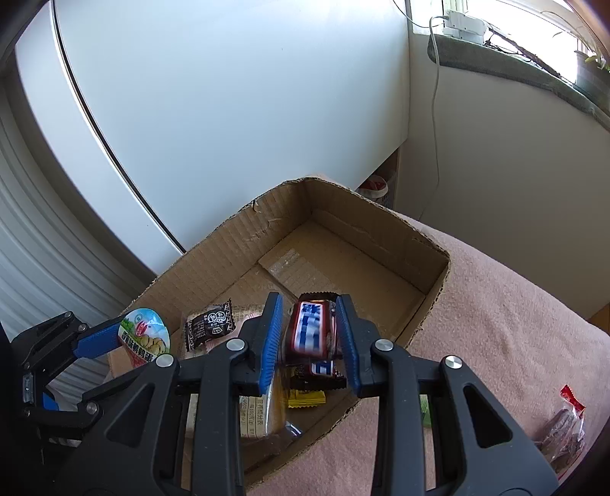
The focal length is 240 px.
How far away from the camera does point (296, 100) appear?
0.863 feet

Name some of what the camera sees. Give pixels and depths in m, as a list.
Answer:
- cardboard box [381, 214]: 0.184 m

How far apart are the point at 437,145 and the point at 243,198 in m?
0.53

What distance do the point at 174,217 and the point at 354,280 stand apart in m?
0.19

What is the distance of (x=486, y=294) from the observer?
6.82 inches

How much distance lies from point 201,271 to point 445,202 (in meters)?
0.67

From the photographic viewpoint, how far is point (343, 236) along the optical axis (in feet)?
0.79

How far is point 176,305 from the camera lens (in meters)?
0.20

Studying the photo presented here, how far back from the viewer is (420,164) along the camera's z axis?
1.981 feet

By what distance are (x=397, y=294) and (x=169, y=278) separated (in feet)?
0.67

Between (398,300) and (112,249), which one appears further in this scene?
(112,249)

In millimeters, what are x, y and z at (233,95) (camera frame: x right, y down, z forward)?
(-74, -148, 200)

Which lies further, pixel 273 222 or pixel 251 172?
pixel 251 172

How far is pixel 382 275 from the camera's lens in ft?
0.69

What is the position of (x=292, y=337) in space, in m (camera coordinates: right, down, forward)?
(-0.009, 0.063, 0.144)

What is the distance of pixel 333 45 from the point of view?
25.1cm

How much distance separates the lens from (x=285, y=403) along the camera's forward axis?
0.14m

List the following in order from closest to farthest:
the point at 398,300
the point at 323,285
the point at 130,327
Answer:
1. the point at 130,327
2. the point at 398,300
3. the point at 323,285
